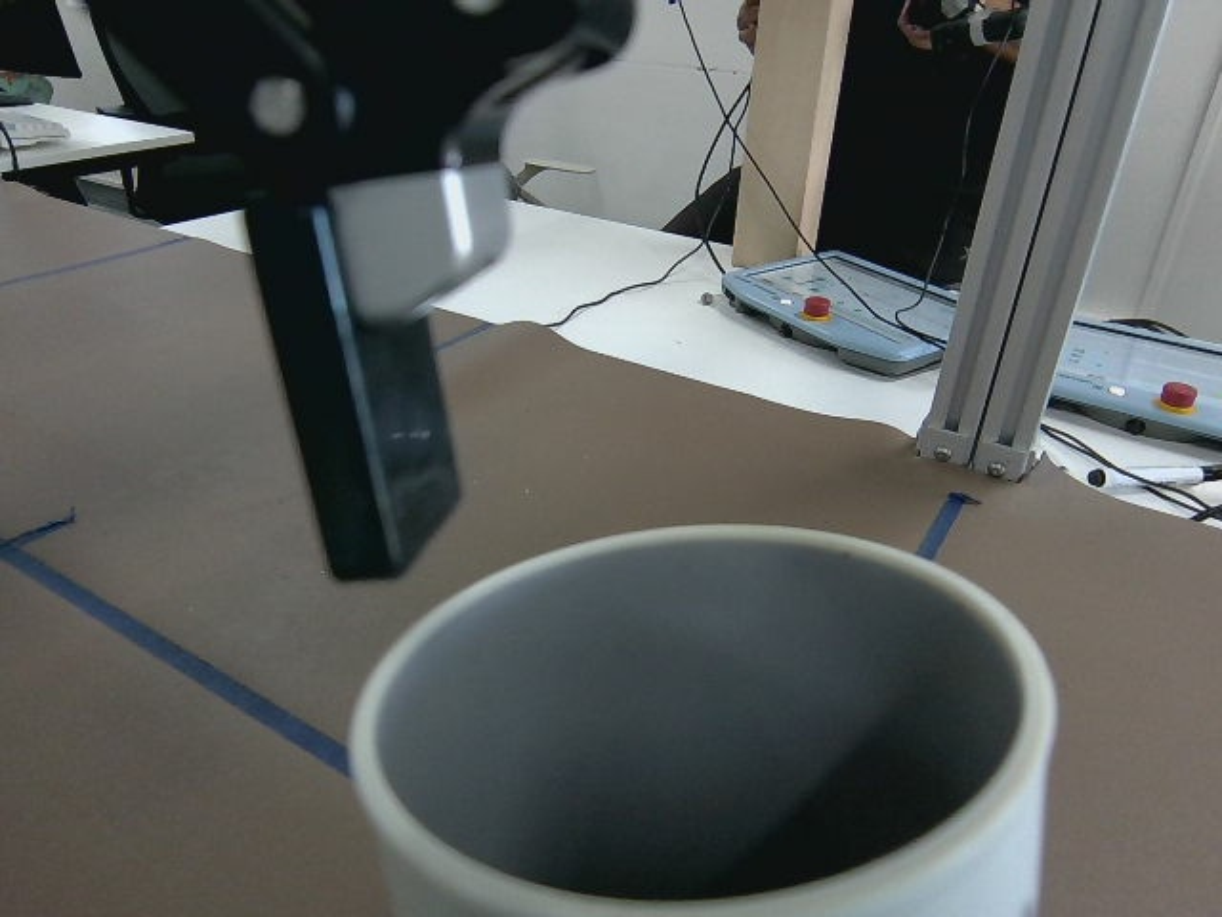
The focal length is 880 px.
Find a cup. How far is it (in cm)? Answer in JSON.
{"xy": [722, 721], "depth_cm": 14.6}
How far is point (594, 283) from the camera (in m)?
1.17
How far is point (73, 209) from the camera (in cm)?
101.0
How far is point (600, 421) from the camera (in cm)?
60.6
